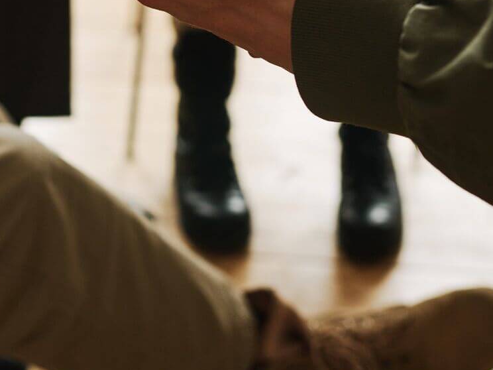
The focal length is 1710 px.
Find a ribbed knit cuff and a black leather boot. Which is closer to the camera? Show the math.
Ribbed knit cuff: at (352, 41), depth ≈ 112.6 cm
Black leather boot: at (208, 146), depth ≈ 196.7 cm
Compare the depths: 112.6 < 196.7
Closer: ribbed knit cuff
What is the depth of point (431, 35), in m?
1.09
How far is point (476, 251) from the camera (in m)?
1.87
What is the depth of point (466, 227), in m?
1.93
